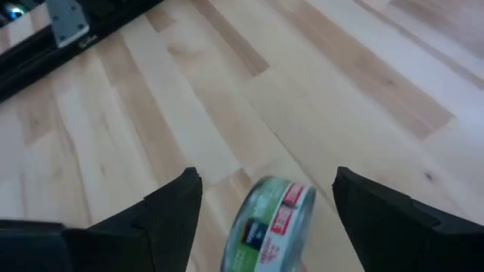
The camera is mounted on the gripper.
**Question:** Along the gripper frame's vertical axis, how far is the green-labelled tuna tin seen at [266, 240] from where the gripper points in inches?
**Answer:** down: 1.3 inches

